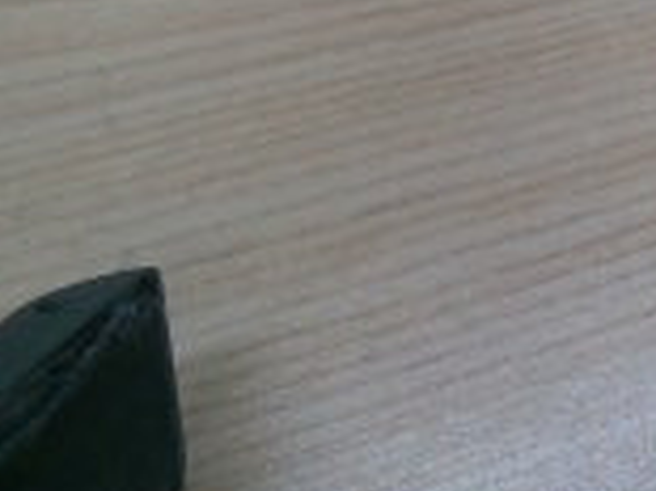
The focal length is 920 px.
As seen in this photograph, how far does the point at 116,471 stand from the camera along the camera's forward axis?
80 millimetres

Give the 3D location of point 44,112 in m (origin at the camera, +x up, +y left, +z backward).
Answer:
(0.018, 0.036, -0.132)

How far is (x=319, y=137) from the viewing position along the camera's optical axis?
12.2 centimetres

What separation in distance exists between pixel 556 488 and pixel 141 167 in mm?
66

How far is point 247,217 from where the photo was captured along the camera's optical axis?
11.9cm

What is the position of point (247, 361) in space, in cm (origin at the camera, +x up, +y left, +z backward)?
(-1.3, 0.9, -11.0)

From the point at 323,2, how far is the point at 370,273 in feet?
0.139

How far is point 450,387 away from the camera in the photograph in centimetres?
10.4

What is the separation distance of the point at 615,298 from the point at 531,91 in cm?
3.1

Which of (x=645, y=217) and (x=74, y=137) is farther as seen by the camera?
(x=74, y=137)

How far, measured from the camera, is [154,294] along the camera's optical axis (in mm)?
86

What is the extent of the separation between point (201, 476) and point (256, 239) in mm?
29

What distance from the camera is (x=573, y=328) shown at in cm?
10.4

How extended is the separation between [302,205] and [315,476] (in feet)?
0.111

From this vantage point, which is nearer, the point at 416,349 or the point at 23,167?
the point at 416,349

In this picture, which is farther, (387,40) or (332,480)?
(387,40)

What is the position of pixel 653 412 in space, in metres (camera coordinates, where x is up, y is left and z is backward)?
(-0.019, -0.036, -0.098)

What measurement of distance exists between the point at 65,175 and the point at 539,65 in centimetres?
6.3

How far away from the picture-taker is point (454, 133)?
0.388 feet

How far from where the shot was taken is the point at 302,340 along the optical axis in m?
0.110

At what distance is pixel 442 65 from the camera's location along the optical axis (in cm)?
12.3
